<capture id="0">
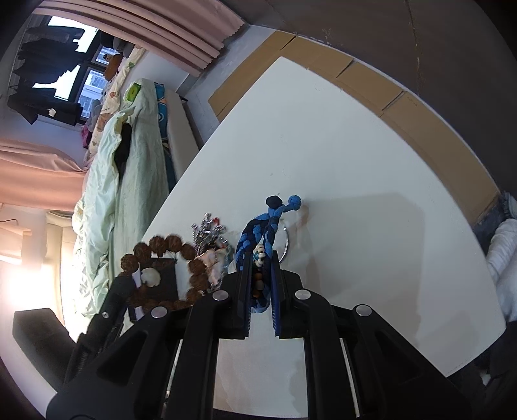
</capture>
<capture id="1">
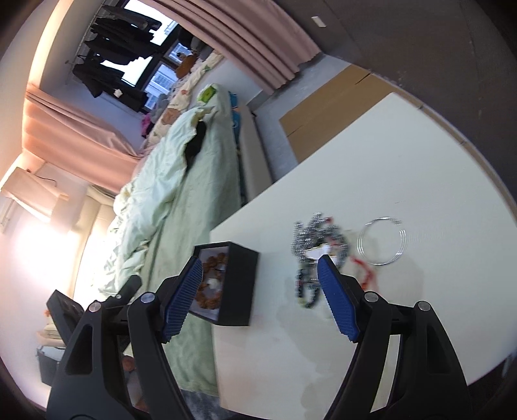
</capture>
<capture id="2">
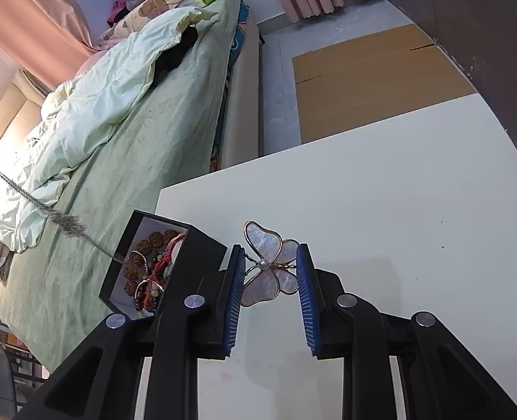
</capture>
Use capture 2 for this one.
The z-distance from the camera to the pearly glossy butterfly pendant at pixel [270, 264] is 13.4 centimetres.
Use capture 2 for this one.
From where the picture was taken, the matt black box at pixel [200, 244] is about 24.3 centimetres away.
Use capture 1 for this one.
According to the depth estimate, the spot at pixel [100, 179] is 182.0 centimetres from the camera.
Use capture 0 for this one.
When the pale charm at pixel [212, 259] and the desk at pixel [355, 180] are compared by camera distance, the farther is the pale charm.
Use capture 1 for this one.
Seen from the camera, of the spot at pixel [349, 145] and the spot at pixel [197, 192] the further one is the spot at pixel [197, 192].
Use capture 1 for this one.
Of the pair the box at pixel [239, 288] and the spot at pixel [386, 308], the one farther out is the box at pixel [239, 288].
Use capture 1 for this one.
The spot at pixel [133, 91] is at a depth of 161.0 centimetres.
